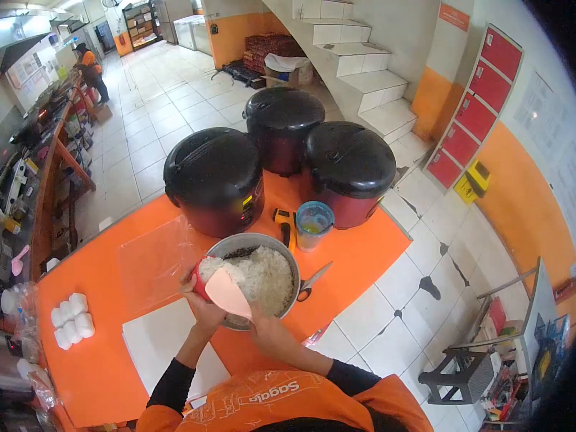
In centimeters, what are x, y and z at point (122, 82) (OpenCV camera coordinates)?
(-299.8, -256.2, 270.7)

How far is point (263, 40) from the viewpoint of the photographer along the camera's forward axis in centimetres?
223.7

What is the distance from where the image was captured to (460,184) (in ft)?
5.733

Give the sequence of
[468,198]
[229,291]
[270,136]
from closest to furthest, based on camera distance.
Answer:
[229,291] < [270,136] < [468,198]

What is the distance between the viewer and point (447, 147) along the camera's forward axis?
165.4cm

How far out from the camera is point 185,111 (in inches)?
89.89

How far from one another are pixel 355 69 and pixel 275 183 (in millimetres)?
1614

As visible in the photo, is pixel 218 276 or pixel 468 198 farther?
pixel 468 198

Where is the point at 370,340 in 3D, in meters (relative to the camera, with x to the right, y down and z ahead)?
(0.586, 0.829, 1.251)

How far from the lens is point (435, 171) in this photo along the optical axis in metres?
1.839

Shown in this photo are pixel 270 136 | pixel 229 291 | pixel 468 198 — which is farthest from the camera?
pixel 468 198

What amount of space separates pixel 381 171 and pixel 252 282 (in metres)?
0.451

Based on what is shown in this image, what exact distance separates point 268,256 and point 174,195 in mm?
284

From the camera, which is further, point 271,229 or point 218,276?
point 271,229

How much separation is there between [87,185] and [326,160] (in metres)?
2.421

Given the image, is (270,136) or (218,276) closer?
(218,276)

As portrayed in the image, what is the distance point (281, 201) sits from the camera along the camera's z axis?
73.5cm

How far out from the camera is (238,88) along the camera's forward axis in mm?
2527

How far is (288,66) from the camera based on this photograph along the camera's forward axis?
2.226 m

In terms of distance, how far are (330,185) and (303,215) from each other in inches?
4.21

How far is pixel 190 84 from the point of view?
2531mm

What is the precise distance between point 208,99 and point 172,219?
2307 millimetres

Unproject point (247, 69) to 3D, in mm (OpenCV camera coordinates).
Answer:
(-475, -1981, 2489)
